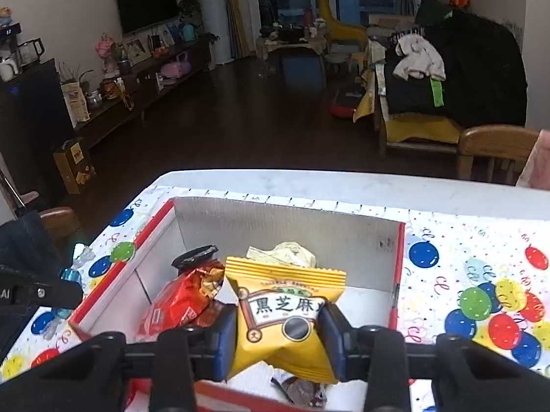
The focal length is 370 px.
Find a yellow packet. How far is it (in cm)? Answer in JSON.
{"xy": [280, 299], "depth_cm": 14.3}
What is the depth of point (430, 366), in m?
0.086
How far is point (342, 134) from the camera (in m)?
2.435
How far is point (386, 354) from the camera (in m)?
0.082
